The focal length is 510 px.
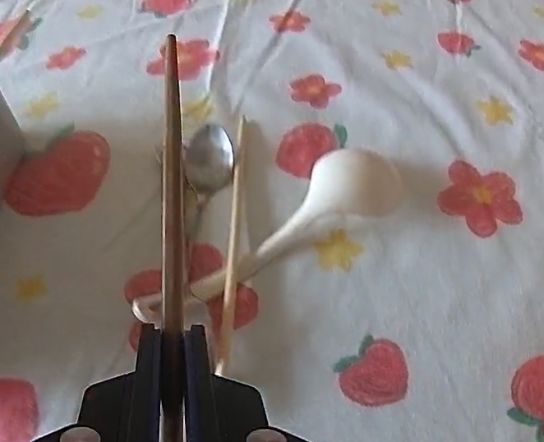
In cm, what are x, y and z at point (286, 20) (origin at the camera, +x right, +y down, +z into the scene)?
(1.7, -16.9, 40.8)

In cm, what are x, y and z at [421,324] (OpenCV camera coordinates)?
(7.7, 5.1, 24.5)

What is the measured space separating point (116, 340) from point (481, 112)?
28.2 centimetres

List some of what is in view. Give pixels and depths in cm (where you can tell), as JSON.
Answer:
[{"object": "metal spoon", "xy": [210, 157], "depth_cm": 30.5}, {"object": "white ladle spoon", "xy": [339, 190], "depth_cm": 26.8}, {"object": "dark brown chopstick", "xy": [171, 173]}, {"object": "pale chopstick", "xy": [232, 239], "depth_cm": 27.1}]

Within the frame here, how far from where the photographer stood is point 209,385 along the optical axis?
95 millimetres

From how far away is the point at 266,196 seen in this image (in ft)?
0.969

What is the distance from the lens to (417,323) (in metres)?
0.245

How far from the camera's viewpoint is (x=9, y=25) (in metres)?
0.449

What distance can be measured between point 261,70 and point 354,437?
264 mm

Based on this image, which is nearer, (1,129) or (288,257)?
(288,257)

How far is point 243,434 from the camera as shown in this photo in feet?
0.279

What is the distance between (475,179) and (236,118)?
0.162 metres

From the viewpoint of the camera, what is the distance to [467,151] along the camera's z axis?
0.313 m

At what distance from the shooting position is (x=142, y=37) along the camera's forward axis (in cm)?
40.7

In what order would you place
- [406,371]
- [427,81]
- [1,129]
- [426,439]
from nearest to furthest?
[426,439], [406,371], [1,129], [427,81]

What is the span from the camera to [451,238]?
0.899ft

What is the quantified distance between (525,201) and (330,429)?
0.181 m

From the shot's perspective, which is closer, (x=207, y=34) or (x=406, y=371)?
(x=406, y=371)
